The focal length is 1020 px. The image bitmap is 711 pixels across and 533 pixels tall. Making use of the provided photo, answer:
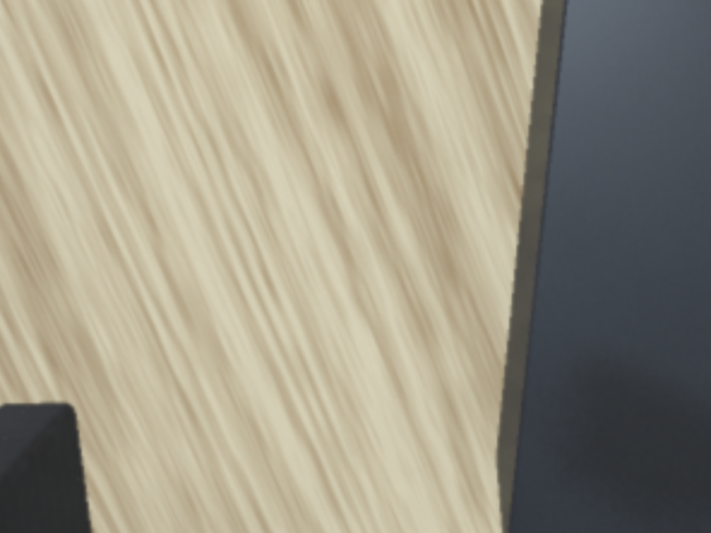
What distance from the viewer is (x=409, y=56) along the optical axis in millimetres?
282

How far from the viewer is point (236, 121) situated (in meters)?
0.292

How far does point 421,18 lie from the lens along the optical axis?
0.279m

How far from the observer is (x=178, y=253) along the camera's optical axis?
0.305 meters

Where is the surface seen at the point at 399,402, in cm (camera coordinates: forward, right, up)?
(31.2, 1.4, -4.1)

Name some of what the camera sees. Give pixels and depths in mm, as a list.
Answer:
- box [673,236]: 229 mm

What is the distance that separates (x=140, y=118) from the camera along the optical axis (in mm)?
295

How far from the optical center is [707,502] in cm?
24.7

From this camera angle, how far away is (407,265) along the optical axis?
29.9 cm

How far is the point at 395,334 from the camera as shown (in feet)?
1.003

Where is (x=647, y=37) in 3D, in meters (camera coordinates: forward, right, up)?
(0.217, 0.064, 0.051)
